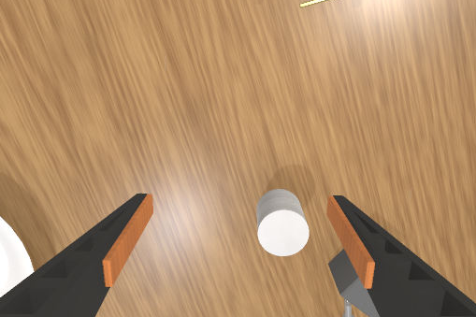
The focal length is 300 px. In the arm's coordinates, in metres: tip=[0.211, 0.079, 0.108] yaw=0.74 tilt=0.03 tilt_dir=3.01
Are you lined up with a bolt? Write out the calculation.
Bolt: at (348, 314)
Where the gripper would land: (245, 123)
Gap right in the image ≈ 0.096 m
Gap up in the image ≈ -0.173 m
Image right, in the arm's axes = (cos(yaw), sin(yaw)) = (cos(0.74), sin(0.74)) = (0.738, 0.674)
Image up, in the arm's axes = (-sin(yaw), cos(yaw)) = (-0.674, 0.738)
Move = gap right × image right + gap up × image up = 0.096 × (0.738, 0.674) + (-0.173) × (-0.674, 0.738) = (0.187, -0.063) m
Goal = tip + move = (0.211, 0.079) + (0.187, -0.063) = (0.398, 0.016) m
Length of the move = √(0.187² + (-0.063)²) = 0.197 m
Lined up (within 0.02 m)? 0.197 ≥ 0.02, so no
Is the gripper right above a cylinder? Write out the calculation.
Cylinder: at (281, 223)
Where the gripper would land: (245, 123)
Gap right in the image ≈ 0.029 m
Gap up in the image ≈ -0.067 m
Image right, in the arm's axes = (cos(yaw), sin(yaw)) = (cos(0.74), sin(0.74)) = (0.738, 0.674)
Image up, in the arm's axes = (-sin(yaw), cos(yaw)) = (-0.674, 0.738)
Move = gap right × image right + gap up × image up = 0.029 × (0.738, 0.674) + (-0.067) × (-0.674, 0.738) = (0.067, -0.030) m
Goal = tip + move = (0.211, 0.079) + (0.067, -0.030) = (0.278, 0.049) m
Length of the move = √(0.067² + (-0.030)²) = 0.073 m
Lined up (within 0.02 m)? 0.073 ≥ 0.02, so no
